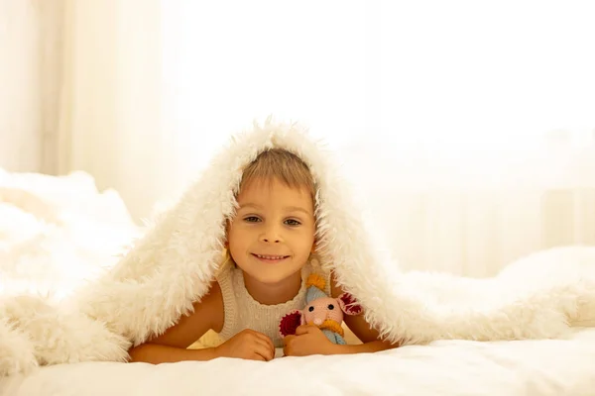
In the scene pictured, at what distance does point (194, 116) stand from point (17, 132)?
67cm

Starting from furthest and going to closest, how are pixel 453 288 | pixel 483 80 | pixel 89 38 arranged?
pixel 89 38 > pixel 483 80 > pixel 453 288

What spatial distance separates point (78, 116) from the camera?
7.95 feet

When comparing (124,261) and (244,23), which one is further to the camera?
(244,23)

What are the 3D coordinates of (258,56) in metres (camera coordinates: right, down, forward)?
(-0.15, -0.52, 2.16)

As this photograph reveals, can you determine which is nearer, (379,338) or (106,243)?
(379,338)

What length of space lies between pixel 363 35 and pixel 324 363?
59.2 inches

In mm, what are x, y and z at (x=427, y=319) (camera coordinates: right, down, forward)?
(211, 197, 947)

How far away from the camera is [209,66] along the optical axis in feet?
7.38

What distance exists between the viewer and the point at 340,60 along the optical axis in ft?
6.77

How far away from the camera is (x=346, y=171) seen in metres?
1.07

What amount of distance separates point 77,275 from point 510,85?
1.44 metres

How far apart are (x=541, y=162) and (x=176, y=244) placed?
1392 millimetres

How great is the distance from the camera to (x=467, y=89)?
1944 mm

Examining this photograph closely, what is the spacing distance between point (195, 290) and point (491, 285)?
0.73 metres

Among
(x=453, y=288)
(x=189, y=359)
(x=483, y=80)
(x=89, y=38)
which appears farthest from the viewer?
(x=89, y=38)

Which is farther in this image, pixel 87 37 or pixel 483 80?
pixel 87 37

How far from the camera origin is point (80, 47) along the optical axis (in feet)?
7.85

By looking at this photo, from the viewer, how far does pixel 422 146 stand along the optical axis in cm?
201

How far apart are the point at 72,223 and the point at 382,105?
1.08m

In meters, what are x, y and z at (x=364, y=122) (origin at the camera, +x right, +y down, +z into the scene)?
(0.24, -0.27, 2.05)

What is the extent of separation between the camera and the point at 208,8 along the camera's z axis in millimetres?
2234

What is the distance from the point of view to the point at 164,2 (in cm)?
229
